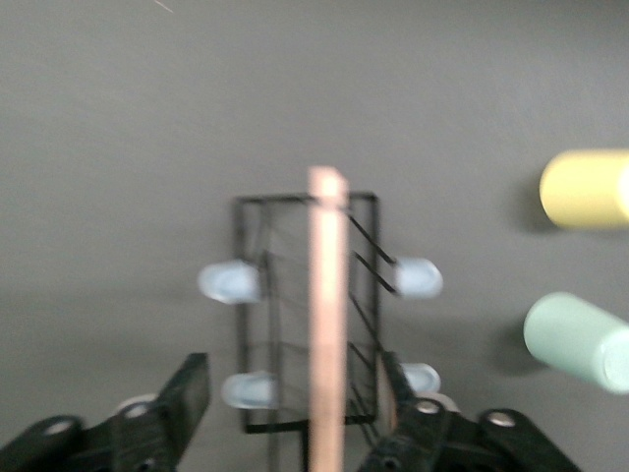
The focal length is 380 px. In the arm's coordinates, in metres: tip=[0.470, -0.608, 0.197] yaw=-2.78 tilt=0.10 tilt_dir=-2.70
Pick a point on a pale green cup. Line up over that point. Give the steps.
Pale green cup: pixel (571, 334)
Going straight down, the gripper lands at: (286, 288)
Error right in the image ≈ 0.253 m
Error up in the image ≈ -0.042 m
Image right, in the arm's axes = (cos(yaw), sin(yaw)) = (cos(-2.78), sin(-2.78)) = (-0.935, -0.354)
Image up, in the arm's axes = (-sin(yaw), cos(yaw)) = (0.354, -0.935)
Move = error right · image right + error up · image up = 0.253 · (-0.935, -0.354) + (-0.042) · (0.354, -0.935) = (-0.251, -0.050) m
Target = tip + move = (0.470, -0.608) + (-0.251, -0.050) = (0.219, -0.658) m
Length of the move = √((-0.251)² + (-0.050)²) = 0.256 m
Lined up already (within 0.02 m)? 0.256 ≥ 0.02, so no
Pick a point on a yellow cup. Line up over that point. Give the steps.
Yellow cup: pixel (584, 186)
Going straight down, the gripper lands at: (286, 288)
Error right in the image ≈ 0.265 m
Error up in the image ≈ 0.091 m
Image right, in the arm's axes = (cos(yaw), sin(yaw)) = (cos(-2.78), sin(-2.78)) = (-0.935, -0.354)
Image up, in the arm's axes = (-sin(yaw), cos(yaw)) = (0.354, -0.935)
Move = error right · image right + error up · image up = 0.265 · (-0.935, -0.354) + 0.091 · (0.354, -0.935) = (-0.216, -0.179) m
Target = tip + move = (0.470, -0.608) + (-0.216, -0.179) = (0.254, -0.787) m
Length of the move = √((-0.216)² + (-0.179)²) = 0.281 m
Lined up already (within 0.02 m)? 0.281 ≥ 0.02, so no
